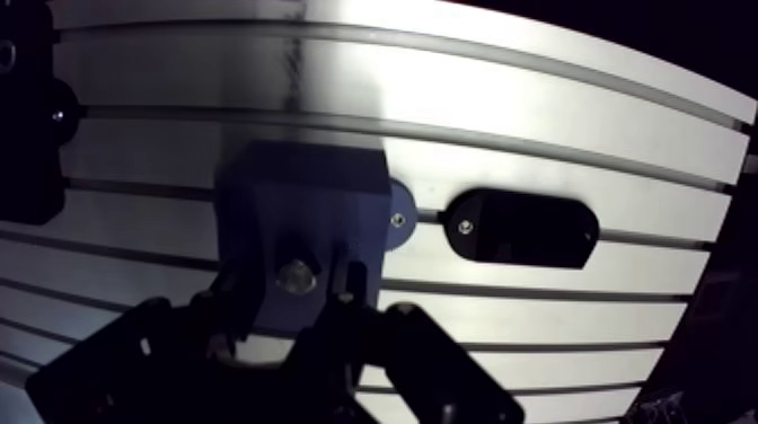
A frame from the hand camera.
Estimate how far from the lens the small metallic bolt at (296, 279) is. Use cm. 18.0
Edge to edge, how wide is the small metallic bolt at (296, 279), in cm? 1.5
